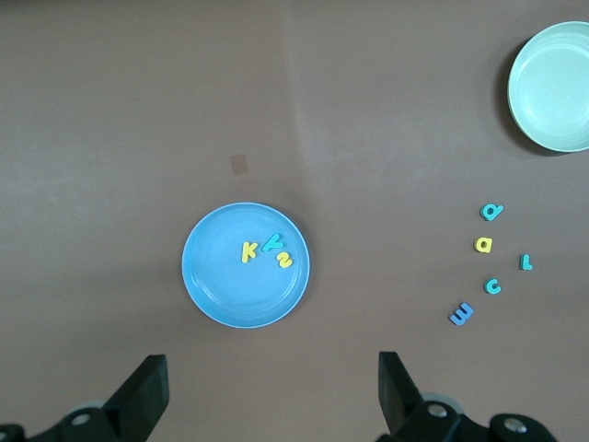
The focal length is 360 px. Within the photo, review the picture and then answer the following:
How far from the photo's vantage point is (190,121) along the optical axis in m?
0.558

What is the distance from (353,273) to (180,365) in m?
0.323

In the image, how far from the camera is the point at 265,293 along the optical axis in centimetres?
57.5

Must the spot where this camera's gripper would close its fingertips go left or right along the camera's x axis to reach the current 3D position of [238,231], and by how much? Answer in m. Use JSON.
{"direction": "left", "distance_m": 0.083}

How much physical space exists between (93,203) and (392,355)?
1.838 ft

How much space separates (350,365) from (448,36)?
556mm

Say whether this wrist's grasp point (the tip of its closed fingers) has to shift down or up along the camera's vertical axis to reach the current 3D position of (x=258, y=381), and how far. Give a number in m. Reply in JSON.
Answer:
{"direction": "down", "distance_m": 0.199}

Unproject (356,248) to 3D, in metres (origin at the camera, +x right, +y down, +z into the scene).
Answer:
(0.096, 0.038, 0.581)

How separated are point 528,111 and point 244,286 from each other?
1.759 feet

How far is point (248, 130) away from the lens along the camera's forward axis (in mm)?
562

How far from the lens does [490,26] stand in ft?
1.844

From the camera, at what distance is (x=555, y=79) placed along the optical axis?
1.853 feet

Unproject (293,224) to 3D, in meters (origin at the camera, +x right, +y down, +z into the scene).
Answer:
(-0.007, -0.001, 0.549)

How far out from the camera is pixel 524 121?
562mm

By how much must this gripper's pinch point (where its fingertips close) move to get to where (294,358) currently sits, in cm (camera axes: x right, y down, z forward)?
(0.6, 16.0, 42.6)

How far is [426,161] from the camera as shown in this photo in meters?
0.574

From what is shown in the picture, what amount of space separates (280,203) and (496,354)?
17.55 inches

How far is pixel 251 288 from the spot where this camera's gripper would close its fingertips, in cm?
41.6

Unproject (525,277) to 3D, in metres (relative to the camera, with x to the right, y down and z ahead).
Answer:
(0.381, 0.088, 0.593)

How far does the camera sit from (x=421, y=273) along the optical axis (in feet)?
1.926

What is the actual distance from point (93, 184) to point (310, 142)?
35.0 centimetres

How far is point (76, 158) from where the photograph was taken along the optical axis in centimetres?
55.6
